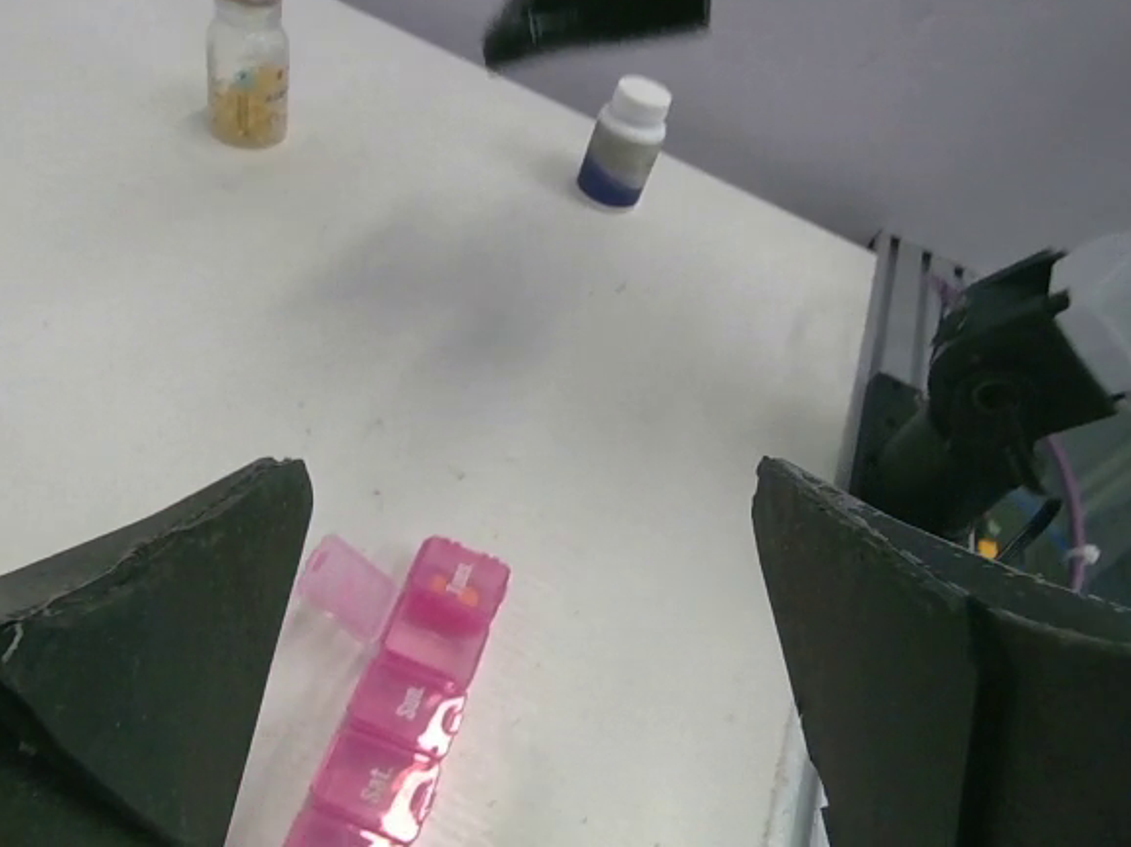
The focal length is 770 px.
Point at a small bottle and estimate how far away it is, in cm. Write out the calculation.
Location: (631, 128)
Edge pixels: (603, 205), (648, 80)
Span in pixels = sqrt((648 - 603)**2 + (205 - 80)**2) = 133 px
Actual span ~ 9.1 cm
Depth = focal length * actual span / span in pixels = 770 * 9.1 / 133 = 52.7 cm
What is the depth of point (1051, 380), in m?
0.34
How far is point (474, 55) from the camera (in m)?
0.71
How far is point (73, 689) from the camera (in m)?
0.08
